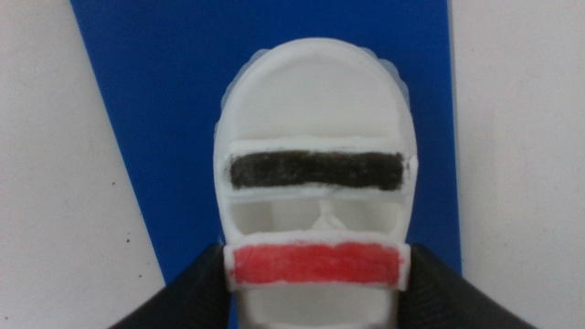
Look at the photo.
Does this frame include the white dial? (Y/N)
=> N
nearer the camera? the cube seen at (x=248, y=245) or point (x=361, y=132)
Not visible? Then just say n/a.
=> n/a
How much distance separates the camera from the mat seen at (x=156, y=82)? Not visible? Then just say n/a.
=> 13.3 cm
